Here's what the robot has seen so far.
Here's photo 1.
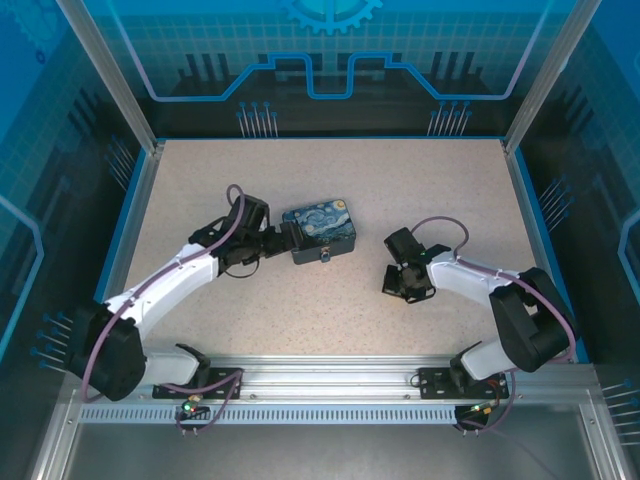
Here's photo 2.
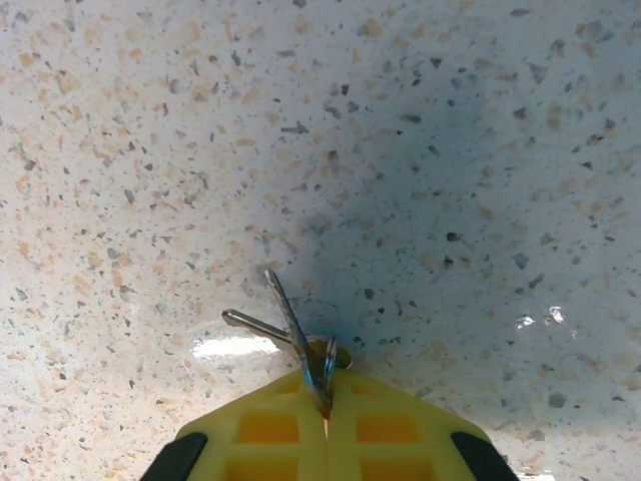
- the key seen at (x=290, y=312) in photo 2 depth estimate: 3.5 inches
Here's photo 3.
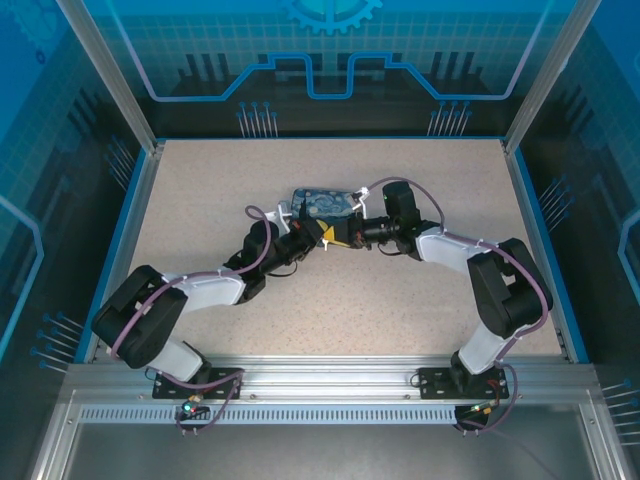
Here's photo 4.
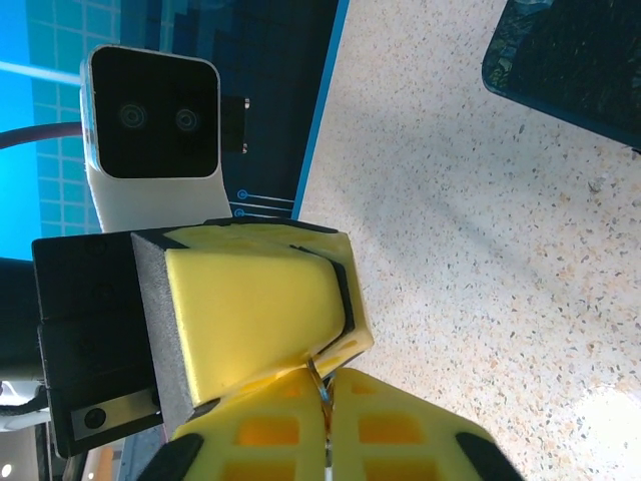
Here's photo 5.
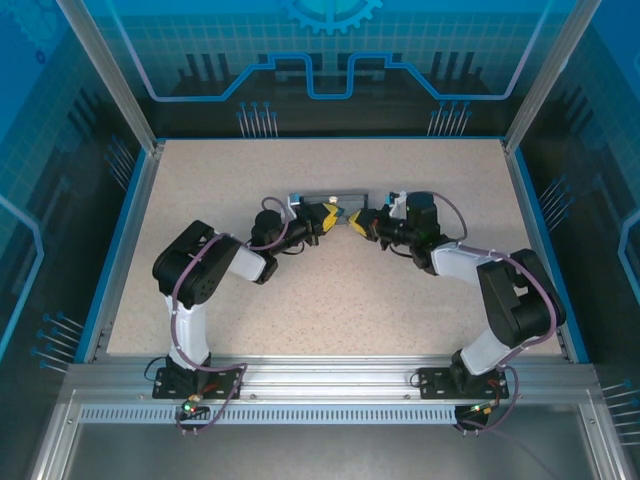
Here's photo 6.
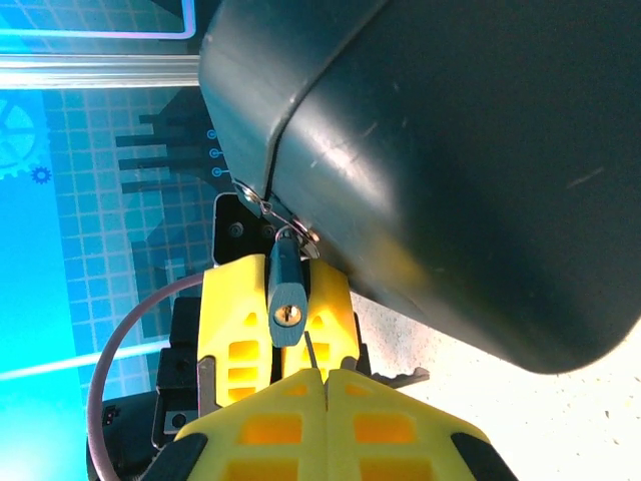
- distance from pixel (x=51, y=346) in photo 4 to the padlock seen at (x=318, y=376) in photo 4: 3.3 inches
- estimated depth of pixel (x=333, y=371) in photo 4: 3.5 inches
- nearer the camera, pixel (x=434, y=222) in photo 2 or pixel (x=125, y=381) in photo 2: pixel (x=434, y=222) in photo 2
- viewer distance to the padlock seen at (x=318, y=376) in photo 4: 3.3 inches
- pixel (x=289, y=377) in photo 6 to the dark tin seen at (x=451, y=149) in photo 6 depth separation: 1.2 inches
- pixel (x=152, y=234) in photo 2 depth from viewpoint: 3.6 inches
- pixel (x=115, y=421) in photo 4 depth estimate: 4.9 inches
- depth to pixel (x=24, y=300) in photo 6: 25.6 inches
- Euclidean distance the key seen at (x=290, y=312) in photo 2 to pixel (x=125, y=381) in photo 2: 2.1 inches
